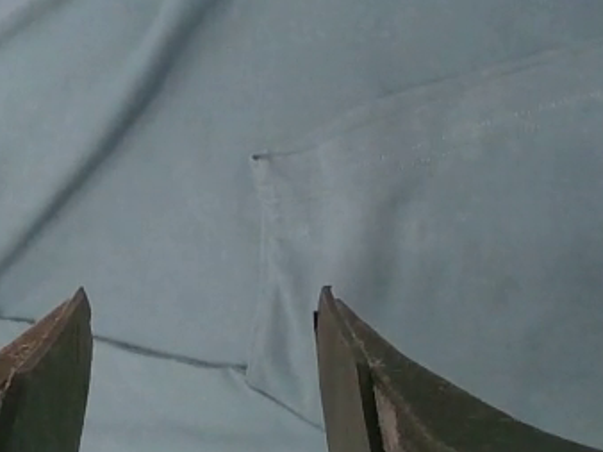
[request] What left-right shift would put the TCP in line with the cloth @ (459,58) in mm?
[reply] 90 mm right, more or less.
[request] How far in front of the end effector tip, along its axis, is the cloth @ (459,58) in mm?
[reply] It's 129 mm.
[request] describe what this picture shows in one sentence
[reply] A close-up of blue-grey fabric with stitched hems, a corner and some creases, with dark gripper fingers poking in at the bottom.
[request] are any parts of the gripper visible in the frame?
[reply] Yes, along the bottom edge.
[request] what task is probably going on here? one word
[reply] Folding
